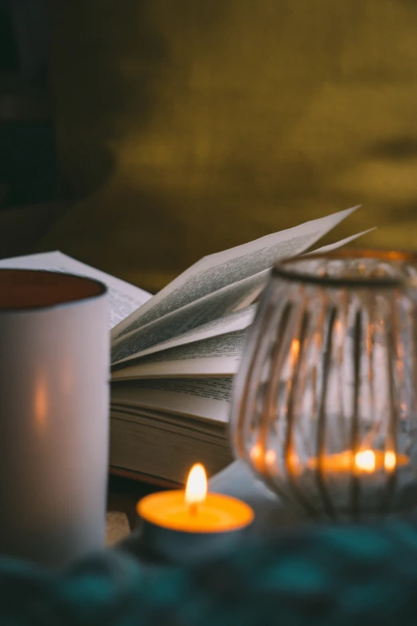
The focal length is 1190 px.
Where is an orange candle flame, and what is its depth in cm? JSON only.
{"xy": [196, 488], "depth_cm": 39.3}
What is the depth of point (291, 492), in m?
0.386
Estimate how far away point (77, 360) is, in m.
0.366
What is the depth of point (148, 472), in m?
0.522
